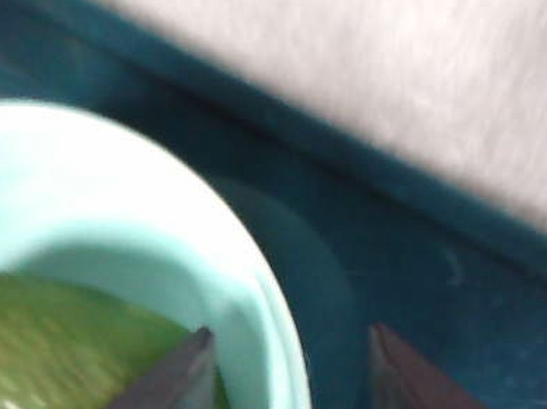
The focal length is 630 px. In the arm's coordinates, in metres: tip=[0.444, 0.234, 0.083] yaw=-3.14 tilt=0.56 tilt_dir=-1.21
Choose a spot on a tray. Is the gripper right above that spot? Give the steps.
Tray: pixel (460, 282)
Going straight down, the gripper lands at: (294, 347)
Offset right in the picture: about 0.034 m
Offset up in the picture: about 0.014 m
Picture right, in the arm's axes = (cos(yaw), sin(yaw)) = (cos(-3.14), sin(-3.14)) = (-1.000, -0.002)
Picture up, in the arm's axes = (-sin(yaw), cos(yaw)) = (0.002, -1.000)
Move = offset right * picture right + offset up * picture up = 0.034 * (-1.000, -0.002) + 0.014 * (0.002, -1.000) = (-0.034, -0.014) m
Target = tip + move = (0.444, 0.234) + (-0.034, -0.014) = (0.410, 0.220) m
Length of the move = sqrt((-0.034)^2 + (-0.014)^2) = 0.037 m
Lined up (within 0.02 m)? 0.037 >= 0.02, so no
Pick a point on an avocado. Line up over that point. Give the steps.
Avocado: pixel (11, 387)
Going straight down, the gripper lands at: (294, 347)
Offset right in the picture: about -0.055 m
Offset up in the picture: about -0.008 m
Picture right, in the arm's axes = (cos(yaw), sin(yaw)) = (cos(-3.14), sin(-3.14)) = (-1.000, -0.002)
Picture up, in the arm's axes = (-sin(yaw), cos(yaw)) = (0.002, -1.000)
Move = offset right * picture right + offset up * picture up = -0.055 * (-1.000, -0.002) + (-0.008) * (0.002, -1.000) = (0.055, 0.008) m
Target = tip + move = (0.444, 0.234) + (0.055, 0.008) = (0.499, 0.242) m
Length of the move = sqrt(0.055^2 + 0.008^2) = 0.056 m
Lined up already (within 0.02 m)? 0.056 >= 0.02, so no
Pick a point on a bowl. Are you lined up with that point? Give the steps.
Bowl: pixel (39, 142)
Going straight down, the gripper lands at: (294, 347)
Offset right in the picture: about -0.052 m
Offset up in the picture: about 0.041 m
Picture right, in the arm's axes = (cos(yaw), sin(yaw)) = (cos(-3.14), sin(-3.14)) = (-1.000, -0.002)
Picture up, in the arm's axes = (-sin(yaw), cos(yaw)) = (0.002, -1.000)
Move = offset right * picture right + offset up * picture up = -0.052 * (-1.000, -0.002) + 0.041 * (0.002, -1.000) = (0.052, -0.041) m
Target = tip + move = (0.444, 0.234) + (0.052, -0.041) = (0.496, 0.193) m
Length of the move = sqrt(0.052^2 + (-0.041)^2) = 0.066 m
Lined up (within 0.02 m)? 0.066 >= 0.02, so no
